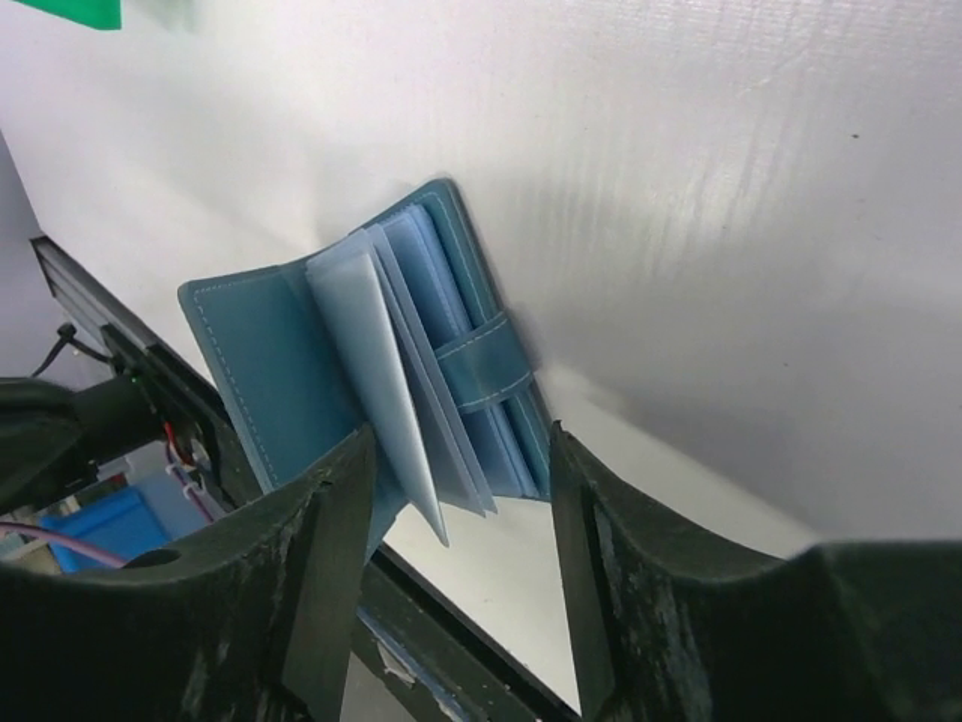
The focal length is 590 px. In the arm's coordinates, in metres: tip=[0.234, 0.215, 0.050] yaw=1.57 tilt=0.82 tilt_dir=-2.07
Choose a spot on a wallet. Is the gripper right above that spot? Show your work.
Wallet: at (385, 331)
Where the gripper would land: (549, 386)
Offset right in the picture ≈ -0.038 m
Offset up in the picture ≈ 0.016 m
Picture right, in the arm's axes = (cos(yaw), sin(yaw)) = (cos(1.57), sin(1.57)) = (0.001, 1.000)
Picture up, in the arm's axes = (-sin(yaw), cos(yaw)) = (-1.000, 0.001)
Move = offset right × picture right + offset up × picture up = -0.038 × (0.001, 1.000) + 0.016 × (-1.000, 0.001) = (-0.016, -0.038) m
Target = tip + move = (0.234, 0.215) + (-0.016, -0.038) = (0.218, 0.177) m
Length of the move = √((-0.016)² + (-0.038)²) = 0.041 m
Lined up (within 0.02 m)? 0.041 ≥ 0.02, so no
